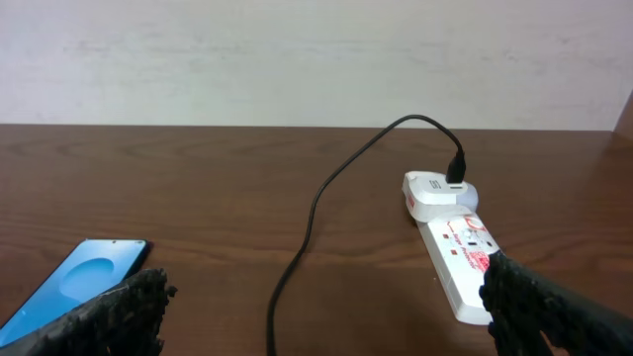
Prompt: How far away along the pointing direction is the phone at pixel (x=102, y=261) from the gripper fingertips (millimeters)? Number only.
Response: 175

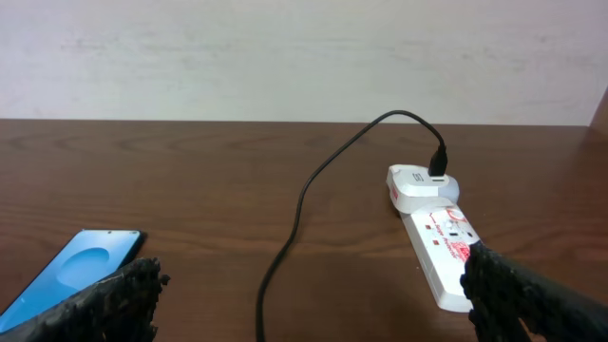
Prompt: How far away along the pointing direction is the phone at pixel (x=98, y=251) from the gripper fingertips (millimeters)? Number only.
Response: 175

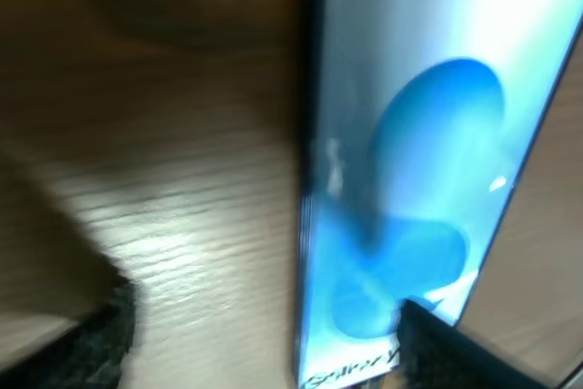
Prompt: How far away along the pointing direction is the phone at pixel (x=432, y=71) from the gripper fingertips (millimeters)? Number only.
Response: 14

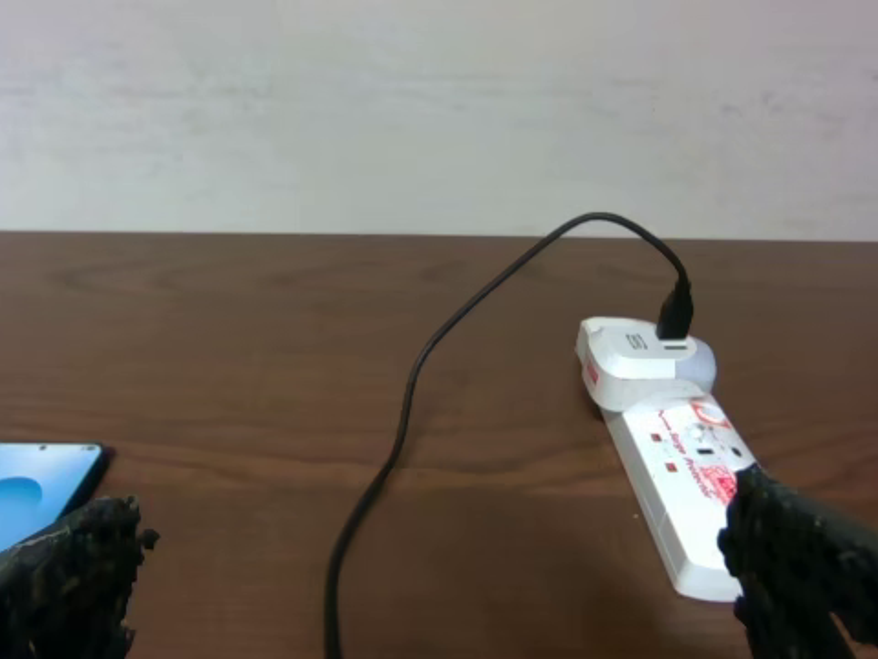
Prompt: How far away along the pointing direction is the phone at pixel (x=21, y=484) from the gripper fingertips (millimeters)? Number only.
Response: 175

